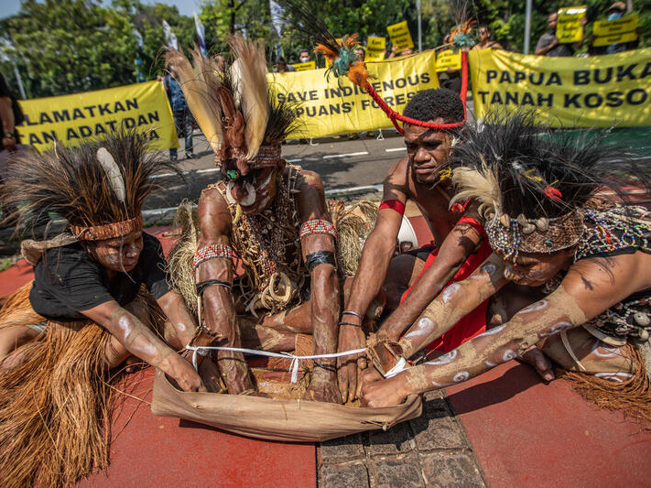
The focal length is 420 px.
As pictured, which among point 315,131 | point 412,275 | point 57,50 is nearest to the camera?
point 412,275

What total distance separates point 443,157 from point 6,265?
4.80 meters

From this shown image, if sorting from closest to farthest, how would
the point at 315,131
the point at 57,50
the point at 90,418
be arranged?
the point at 90,418 < the point at 315,131 < the point at 57,50

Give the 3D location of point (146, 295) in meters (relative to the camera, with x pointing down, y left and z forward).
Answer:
(0.34, 1.19, 2.82)

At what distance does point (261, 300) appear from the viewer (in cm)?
264

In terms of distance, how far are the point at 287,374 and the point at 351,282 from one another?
748mm

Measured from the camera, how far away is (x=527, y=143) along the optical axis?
1719mm

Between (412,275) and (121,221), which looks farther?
(412,275)

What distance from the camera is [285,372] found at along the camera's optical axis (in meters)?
2.29

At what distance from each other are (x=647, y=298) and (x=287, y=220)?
1848 millimetres

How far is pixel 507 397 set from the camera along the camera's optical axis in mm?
2046

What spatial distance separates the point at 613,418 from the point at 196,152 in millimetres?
10090

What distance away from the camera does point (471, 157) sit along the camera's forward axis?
1861 mm

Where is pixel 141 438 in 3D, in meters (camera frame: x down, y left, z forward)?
(0.94, 0.89, 2.05)

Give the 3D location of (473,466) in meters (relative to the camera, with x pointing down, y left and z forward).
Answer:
(0.91, -0.61, 1.70)

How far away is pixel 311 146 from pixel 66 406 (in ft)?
26.8

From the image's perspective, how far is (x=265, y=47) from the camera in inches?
86.5

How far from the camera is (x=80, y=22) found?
2471 cm

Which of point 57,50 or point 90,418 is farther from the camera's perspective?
point 57,50

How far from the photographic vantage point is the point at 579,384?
206 centimetres

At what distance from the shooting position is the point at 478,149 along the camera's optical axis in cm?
183

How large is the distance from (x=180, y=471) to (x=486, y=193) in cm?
178

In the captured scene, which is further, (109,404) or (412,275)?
(412,275)
